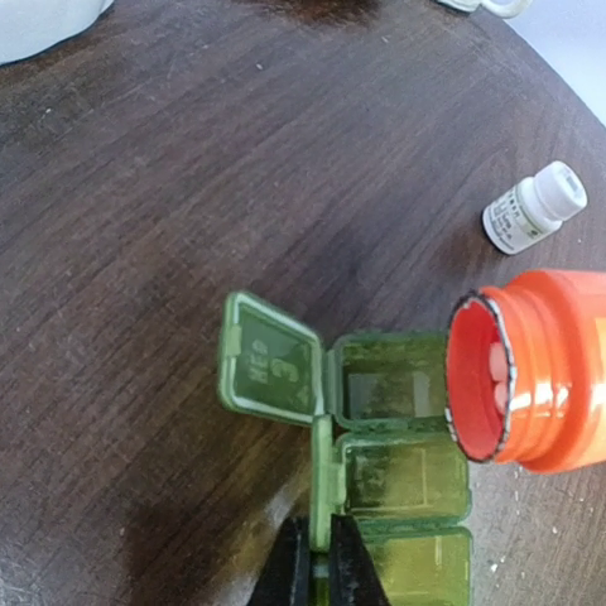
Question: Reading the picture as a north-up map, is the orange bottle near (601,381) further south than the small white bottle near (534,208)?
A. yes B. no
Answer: A

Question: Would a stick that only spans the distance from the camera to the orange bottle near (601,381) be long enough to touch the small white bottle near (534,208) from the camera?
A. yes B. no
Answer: B

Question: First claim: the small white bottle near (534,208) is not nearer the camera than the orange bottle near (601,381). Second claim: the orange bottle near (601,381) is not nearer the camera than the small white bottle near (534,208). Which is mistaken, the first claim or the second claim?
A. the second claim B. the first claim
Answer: A

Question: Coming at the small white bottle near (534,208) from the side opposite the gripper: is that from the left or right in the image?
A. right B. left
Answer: A

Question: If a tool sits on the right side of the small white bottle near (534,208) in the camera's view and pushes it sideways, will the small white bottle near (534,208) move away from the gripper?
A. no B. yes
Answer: A

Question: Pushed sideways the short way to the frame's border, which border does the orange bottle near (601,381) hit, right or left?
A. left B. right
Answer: B

